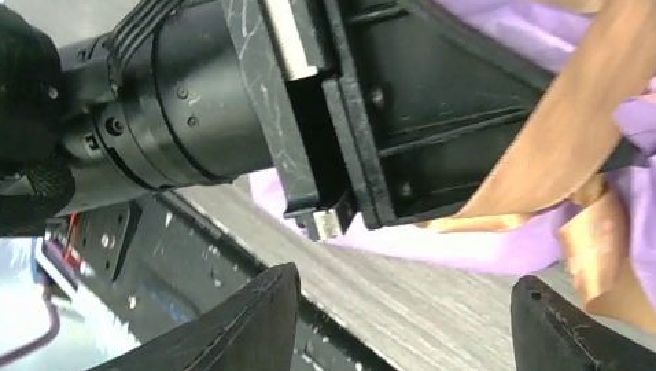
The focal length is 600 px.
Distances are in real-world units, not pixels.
- How far do you reckon point (508,201) is from point (638,113)? No need to be exact.
- 46 mm
- How much distance separates the camera from point (426,41)? No need to be exact.
- 175 mm
- Does point (176,259) lie farther from the camera than point (508,201)?
- yes
- Guess how far point (638,113) is from the lens. No need to be exact.
- 164 mm
- Which one is more distant from the lens: point (293,19) or point (44,199)?
- point (44,199)
- Distance of point (465,74) from the lens? No need to be exact.
- 176 mm
- distance from point (465,74) to point (44,199)? No need to be exact.
- 139 mm
